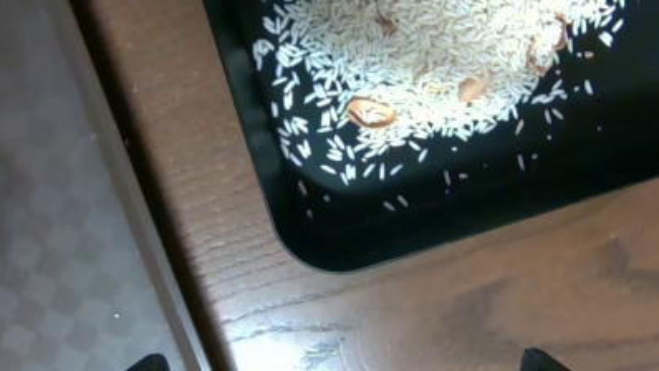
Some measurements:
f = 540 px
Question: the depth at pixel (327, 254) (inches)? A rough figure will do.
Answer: 9 inches

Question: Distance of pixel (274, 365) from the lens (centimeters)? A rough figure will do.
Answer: 24 centimeters

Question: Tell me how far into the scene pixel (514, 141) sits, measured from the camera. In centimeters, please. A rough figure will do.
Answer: 23 centimeters

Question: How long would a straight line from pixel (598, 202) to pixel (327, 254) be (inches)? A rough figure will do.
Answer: 5 inches

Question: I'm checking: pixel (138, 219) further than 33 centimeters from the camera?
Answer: no

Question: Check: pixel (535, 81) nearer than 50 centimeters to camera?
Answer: yes

